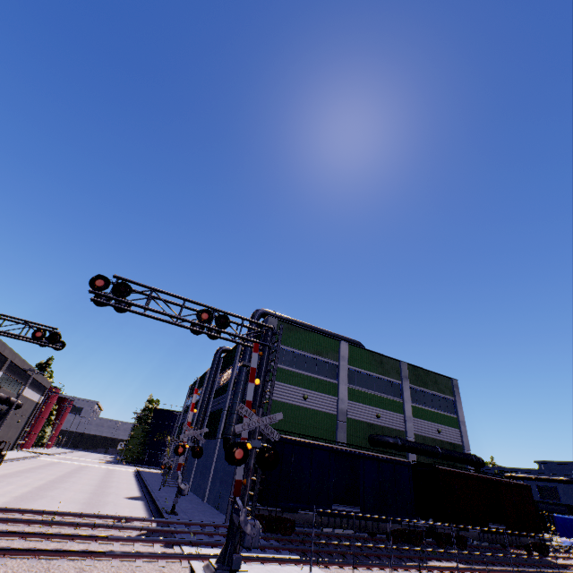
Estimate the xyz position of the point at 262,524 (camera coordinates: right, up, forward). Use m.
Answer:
(-1.26, -12.63, 15.23)

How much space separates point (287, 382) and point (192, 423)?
26.4 metres

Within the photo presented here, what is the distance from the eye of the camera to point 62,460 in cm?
4738

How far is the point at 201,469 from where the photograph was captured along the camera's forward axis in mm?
29578

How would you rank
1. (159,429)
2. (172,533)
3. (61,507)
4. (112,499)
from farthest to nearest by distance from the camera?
(159,429), (112,499), (61,507), (172,533)

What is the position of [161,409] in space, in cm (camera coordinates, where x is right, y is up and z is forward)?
(-3117, -3072, 7150)

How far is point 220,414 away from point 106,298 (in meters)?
22.3

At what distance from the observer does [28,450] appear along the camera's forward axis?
53.2m

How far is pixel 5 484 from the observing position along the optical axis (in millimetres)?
20547

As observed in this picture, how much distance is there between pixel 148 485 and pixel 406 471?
2593 cm

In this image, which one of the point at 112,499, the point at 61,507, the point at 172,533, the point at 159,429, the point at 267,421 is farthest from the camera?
the point at 159,429

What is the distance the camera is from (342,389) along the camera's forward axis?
26.5m

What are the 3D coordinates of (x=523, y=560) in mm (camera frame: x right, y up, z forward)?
(16053, -18603, 19422)

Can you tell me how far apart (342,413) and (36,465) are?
3878 centimetres

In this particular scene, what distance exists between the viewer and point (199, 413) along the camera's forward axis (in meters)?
33.6

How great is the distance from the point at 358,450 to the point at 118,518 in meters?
14.3

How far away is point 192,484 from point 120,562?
2467 cm

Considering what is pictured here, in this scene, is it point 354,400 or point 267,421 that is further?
point 354,400

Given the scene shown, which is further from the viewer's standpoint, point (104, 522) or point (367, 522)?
point (367, 522)

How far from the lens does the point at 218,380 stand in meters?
37.4

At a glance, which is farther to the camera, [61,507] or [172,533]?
[61,507]

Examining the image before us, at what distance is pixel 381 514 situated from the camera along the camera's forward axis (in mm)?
18078

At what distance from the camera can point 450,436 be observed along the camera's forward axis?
30250 millimetres
